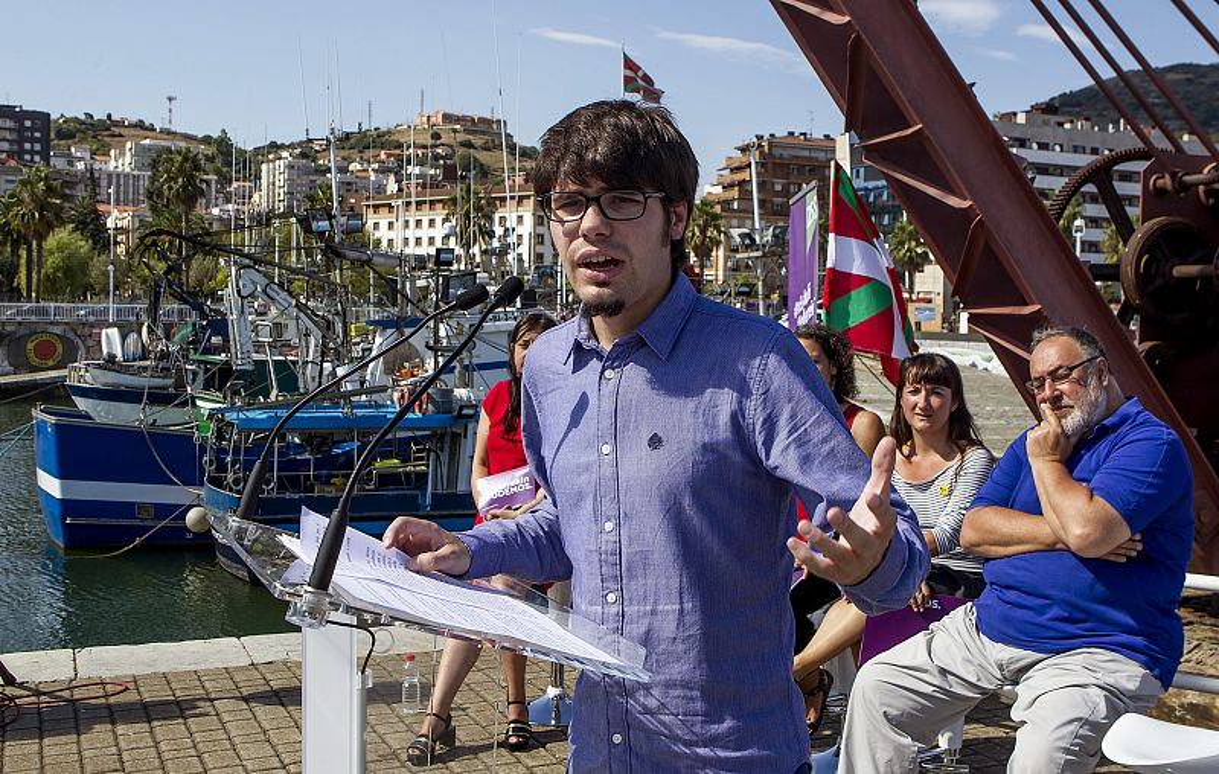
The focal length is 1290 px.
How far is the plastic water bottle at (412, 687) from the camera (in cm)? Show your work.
Edge pixels: (411, 652), (411, 714)
Physical span: about 12.6 cm
Apparent span = 714 - 652 = 62 px
Distance = focal length * physical span / apparent span = 1290 * 12.6 / 62 = 262.2 cm
